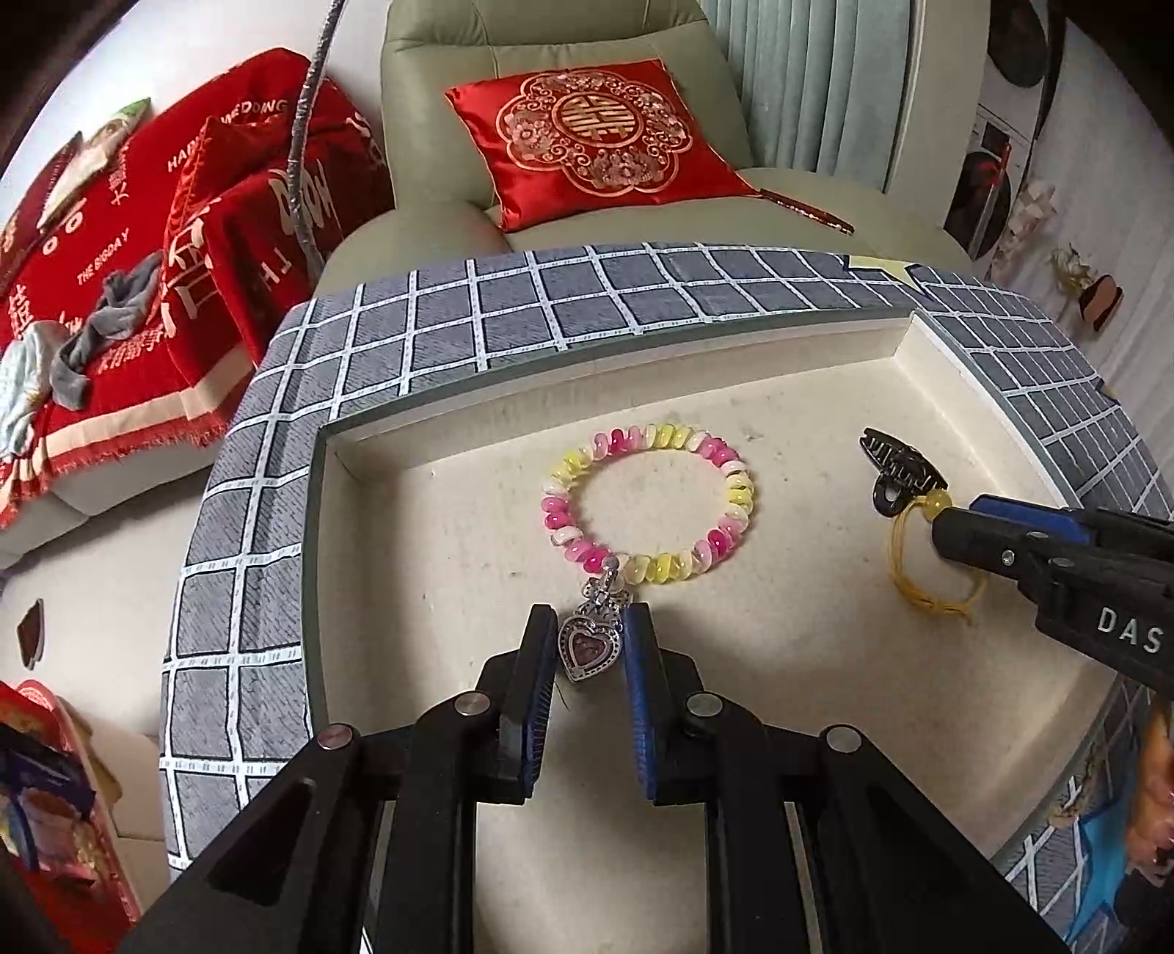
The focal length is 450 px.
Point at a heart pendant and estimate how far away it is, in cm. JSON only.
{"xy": [588, 643], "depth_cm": 12.7}
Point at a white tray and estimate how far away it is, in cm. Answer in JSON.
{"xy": [430, 568], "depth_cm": 14.4}
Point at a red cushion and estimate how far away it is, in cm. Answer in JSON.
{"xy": [588, 137], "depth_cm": 51.9}
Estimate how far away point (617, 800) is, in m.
0.10
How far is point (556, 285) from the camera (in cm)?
25.0
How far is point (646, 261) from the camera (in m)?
0.26
